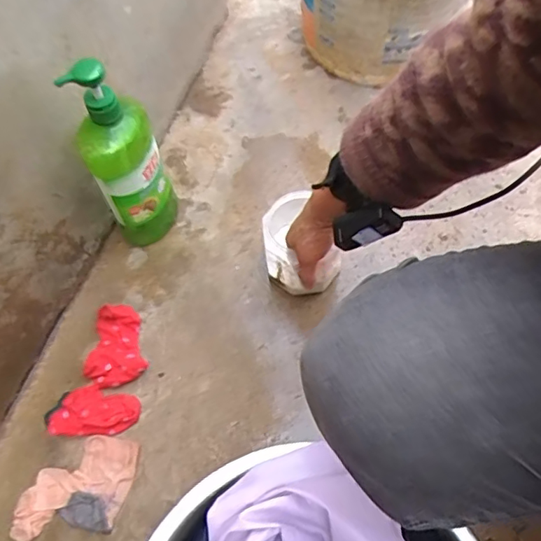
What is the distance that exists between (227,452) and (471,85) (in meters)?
0.48

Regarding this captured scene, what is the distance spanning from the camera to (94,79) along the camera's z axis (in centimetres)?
55.6

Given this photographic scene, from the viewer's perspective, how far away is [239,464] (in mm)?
523

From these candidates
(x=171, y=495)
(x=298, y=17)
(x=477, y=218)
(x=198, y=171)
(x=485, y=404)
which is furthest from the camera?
(x=298, y=17)

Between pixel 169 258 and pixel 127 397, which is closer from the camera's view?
pixel 127 397

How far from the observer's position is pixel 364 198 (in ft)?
1.64

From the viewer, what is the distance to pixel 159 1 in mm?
769

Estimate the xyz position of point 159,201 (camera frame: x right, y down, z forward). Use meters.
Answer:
(-0.145, -0.092, 0.717)

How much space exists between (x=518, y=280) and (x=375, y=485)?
144 mm

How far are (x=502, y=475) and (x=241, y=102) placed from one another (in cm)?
72.0

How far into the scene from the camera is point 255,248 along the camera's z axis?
29.56 inches

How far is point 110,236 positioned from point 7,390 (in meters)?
0.24

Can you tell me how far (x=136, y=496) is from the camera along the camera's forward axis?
1.991 ft

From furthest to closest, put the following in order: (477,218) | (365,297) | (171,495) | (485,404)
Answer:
1. (477,218)
2. (171,495)
3. (365,297)
4. (485,404)

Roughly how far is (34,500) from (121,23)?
0.58 metres

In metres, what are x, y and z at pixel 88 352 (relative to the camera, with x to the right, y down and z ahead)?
(-0.229, 0.104, 0.692)

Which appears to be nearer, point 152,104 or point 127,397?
point 127,397

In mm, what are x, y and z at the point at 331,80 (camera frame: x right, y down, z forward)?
(100, -309, 867)

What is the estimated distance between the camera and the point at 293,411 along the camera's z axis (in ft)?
2.10

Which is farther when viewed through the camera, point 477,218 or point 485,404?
point 477,218

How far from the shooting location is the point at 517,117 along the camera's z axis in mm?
316

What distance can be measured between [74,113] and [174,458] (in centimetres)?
41.8

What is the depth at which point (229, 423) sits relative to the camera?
0.64 m
